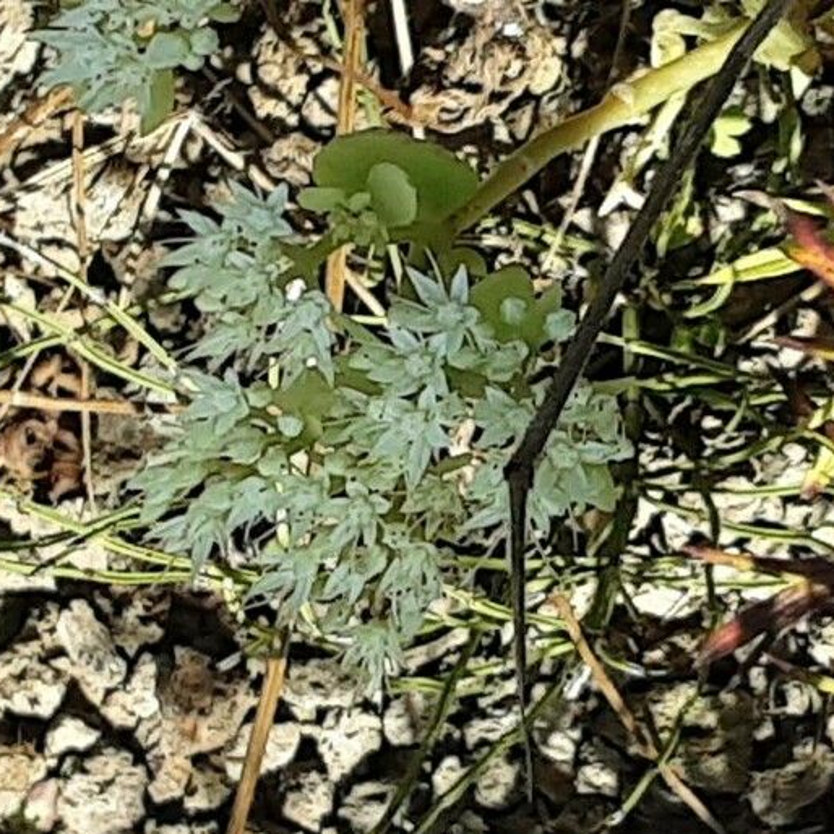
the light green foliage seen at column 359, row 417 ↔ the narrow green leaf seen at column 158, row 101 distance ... 0.065 m.
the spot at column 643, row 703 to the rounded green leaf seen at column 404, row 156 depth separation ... 0.107 m.
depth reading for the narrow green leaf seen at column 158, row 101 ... 0.413 m.
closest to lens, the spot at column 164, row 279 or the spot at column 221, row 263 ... The spot at column 221, row 263.
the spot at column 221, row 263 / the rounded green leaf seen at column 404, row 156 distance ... 0.033 m.
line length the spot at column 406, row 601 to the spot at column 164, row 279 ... 0.175 m.
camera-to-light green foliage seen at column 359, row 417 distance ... 0.387 m.
